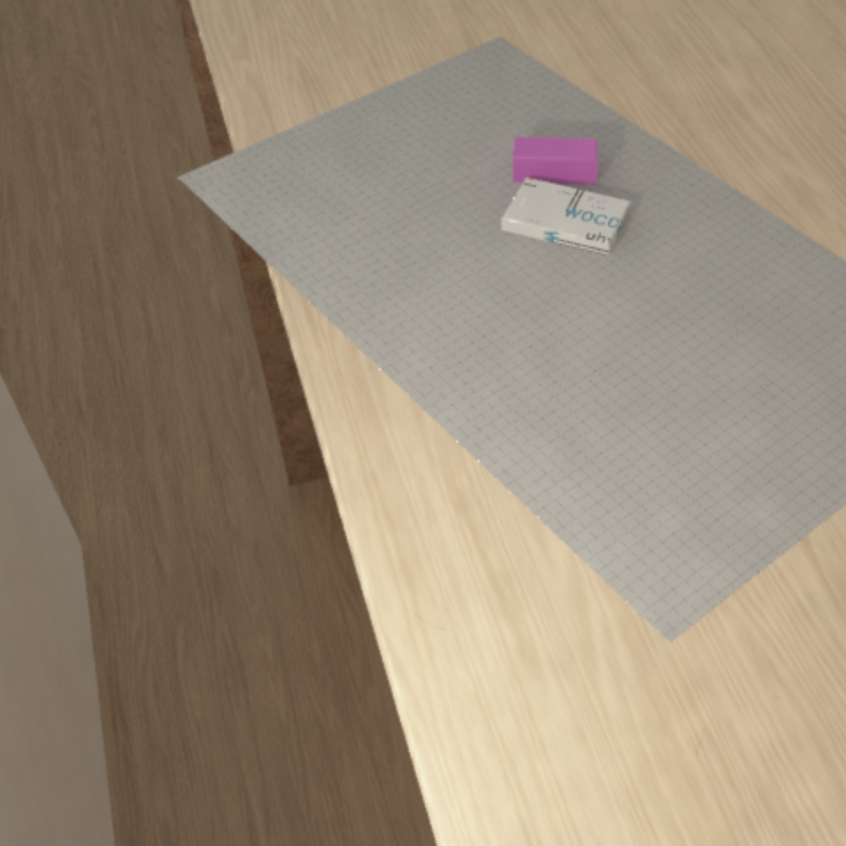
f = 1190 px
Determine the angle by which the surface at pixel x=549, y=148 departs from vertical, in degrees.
89 deg
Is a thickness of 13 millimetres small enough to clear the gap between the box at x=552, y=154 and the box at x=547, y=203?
no
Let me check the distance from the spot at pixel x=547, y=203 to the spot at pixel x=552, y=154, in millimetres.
44 millimetres
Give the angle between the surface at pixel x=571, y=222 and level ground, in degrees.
0 deg
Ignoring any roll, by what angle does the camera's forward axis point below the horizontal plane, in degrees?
48 deg
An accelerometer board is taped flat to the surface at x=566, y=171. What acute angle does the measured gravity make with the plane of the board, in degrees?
0 deg
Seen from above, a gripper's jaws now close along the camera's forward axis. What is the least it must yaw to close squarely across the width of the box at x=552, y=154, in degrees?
5 deg
